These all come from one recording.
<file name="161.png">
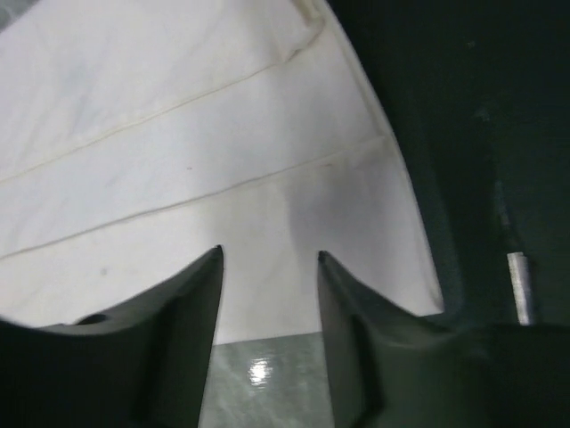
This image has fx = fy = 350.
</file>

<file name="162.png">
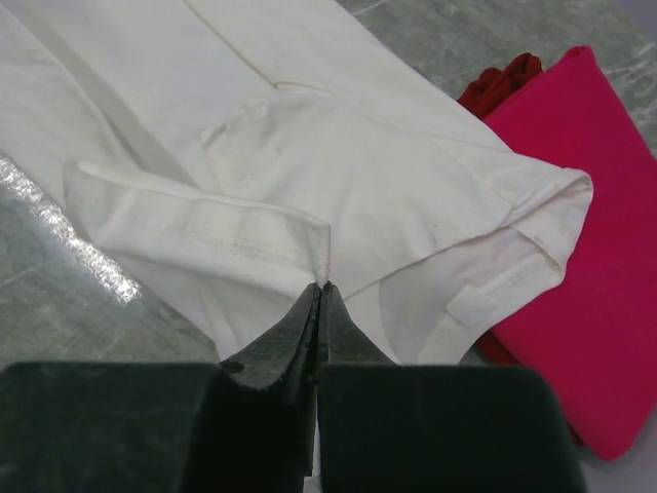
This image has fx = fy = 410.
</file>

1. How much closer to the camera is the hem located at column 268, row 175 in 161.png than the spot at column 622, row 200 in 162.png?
11.5 centimeters.
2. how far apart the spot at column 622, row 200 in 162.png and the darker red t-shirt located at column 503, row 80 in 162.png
14.0 centimeters.
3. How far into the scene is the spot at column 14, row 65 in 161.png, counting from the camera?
28.6 centimeters.
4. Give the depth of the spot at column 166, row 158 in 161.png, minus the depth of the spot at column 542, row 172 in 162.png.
-6.6 centimeters.
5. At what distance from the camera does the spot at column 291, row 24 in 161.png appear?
19.9 centimeters.
